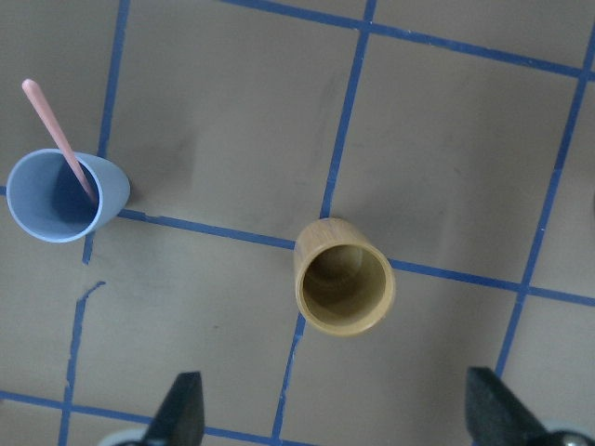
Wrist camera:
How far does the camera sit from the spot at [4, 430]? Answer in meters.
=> 0.503
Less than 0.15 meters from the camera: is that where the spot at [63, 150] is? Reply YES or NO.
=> NO
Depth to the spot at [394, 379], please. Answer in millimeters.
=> 498
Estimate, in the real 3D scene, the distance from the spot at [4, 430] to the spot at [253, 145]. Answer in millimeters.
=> 445
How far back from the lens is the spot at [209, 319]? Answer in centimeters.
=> 48.4
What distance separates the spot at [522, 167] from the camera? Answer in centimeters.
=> 46.0
